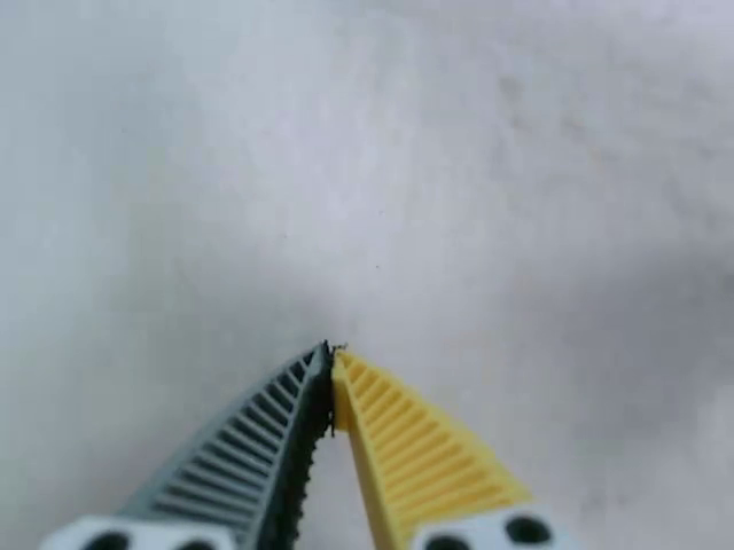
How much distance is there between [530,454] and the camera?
0.541 ft

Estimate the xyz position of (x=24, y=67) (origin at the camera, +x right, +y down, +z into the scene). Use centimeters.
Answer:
(-15.2, -9.3, 22.9)

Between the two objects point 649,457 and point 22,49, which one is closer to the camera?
point 649,457

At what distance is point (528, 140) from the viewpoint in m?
0.187

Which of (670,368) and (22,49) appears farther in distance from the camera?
(22,49)

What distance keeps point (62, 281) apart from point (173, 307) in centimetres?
4.7

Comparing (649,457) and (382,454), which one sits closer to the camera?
(382,454)

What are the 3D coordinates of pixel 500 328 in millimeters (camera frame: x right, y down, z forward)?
(44, 17, 173)

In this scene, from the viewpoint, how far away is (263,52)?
21.2 cm

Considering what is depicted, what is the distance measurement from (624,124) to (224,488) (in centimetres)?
17.4

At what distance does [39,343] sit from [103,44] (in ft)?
0.425

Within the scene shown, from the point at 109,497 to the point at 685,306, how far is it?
0.660ft

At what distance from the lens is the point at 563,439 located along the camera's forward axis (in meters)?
0.165

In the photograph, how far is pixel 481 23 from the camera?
200 millimetres

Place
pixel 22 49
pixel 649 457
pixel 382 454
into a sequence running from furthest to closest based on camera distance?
pixel 22 49 > pixel 649 457 > pixel 382 454

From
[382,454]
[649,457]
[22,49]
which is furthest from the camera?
[22,49]

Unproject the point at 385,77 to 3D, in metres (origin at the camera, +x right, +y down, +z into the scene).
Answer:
(0.007, -0.078, 0.201)

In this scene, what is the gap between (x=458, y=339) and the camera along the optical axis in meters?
0.174

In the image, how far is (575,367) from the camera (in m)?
0.168

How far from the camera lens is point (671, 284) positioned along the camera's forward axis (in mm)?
169

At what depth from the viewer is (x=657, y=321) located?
16.7cm

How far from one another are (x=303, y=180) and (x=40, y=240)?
10.9cm

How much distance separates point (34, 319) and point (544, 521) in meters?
0.196
